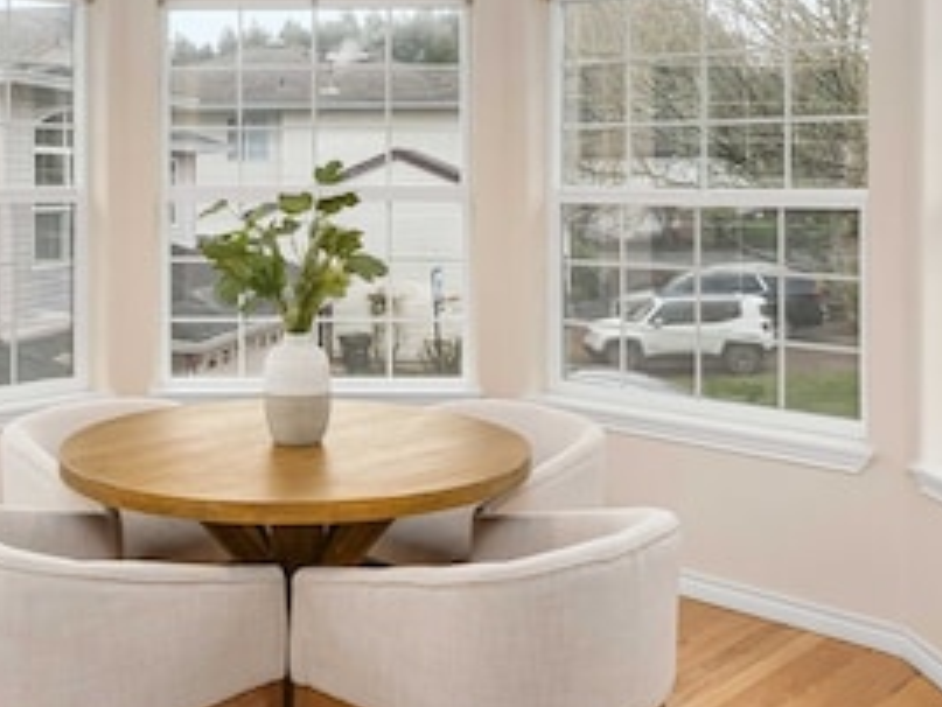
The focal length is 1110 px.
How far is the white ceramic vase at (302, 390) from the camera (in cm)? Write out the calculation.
Edges: (298, 333), (298, 448)
True size ~ 26.1 cm
Size in the image = 448 - 333 = 115 px
Depth = focal length * true size / size in the image = 1110 * 26.1 / 115 = 251.9 cm
